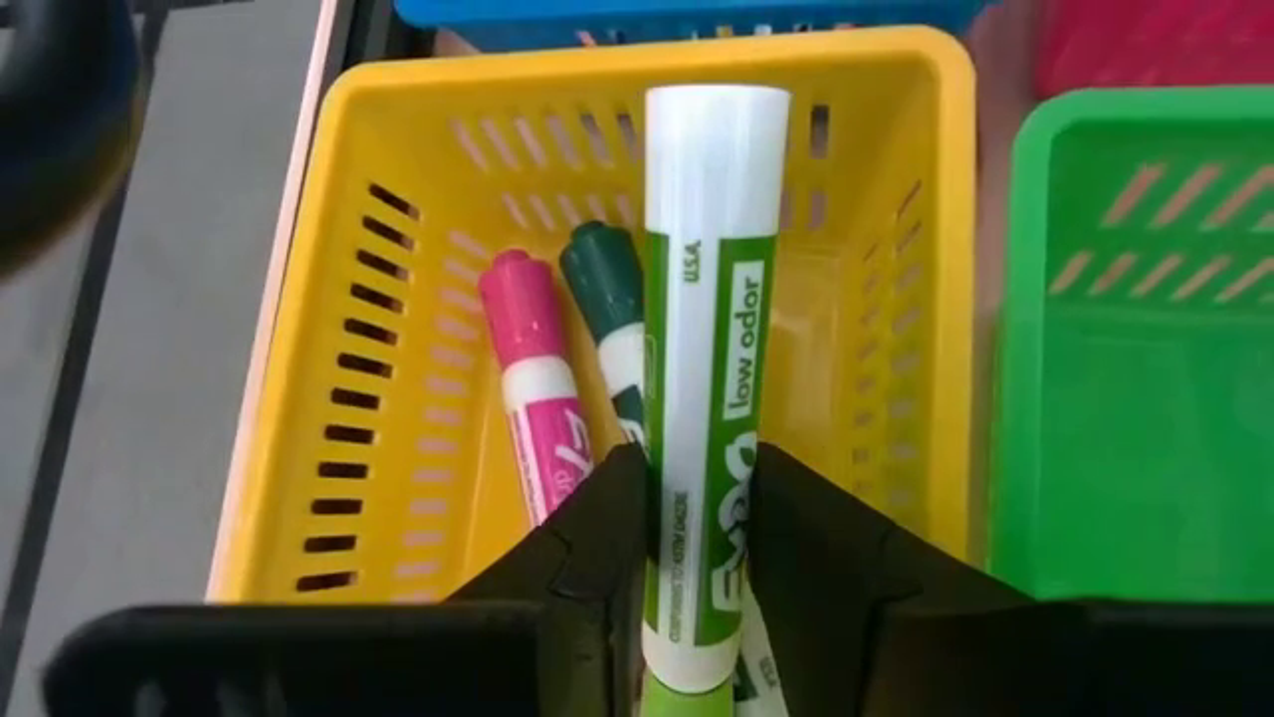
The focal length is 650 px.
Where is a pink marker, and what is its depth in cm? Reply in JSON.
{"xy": [514, 285], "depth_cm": 14.7}
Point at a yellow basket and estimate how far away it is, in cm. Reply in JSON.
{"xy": [480, 148], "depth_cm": 13.1}
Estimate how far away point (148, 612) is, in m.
0.036
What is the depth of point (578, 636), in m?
0.043
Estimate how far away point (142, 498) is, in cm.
124.4
